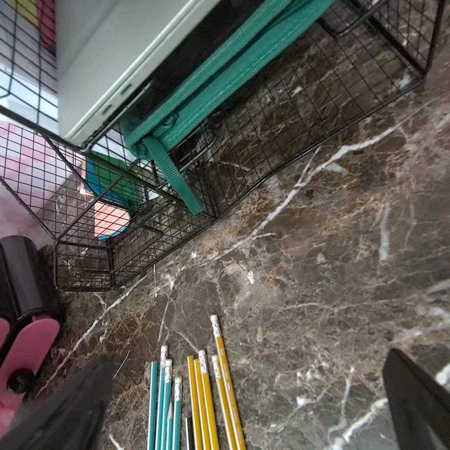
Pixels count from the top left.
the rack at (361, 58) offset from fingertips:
0.111 m right, 0.113 m up and 0.213 m forward.
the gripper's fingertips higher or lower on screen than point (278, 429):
Higher.
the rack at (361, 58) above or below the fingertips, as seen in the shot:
Above.
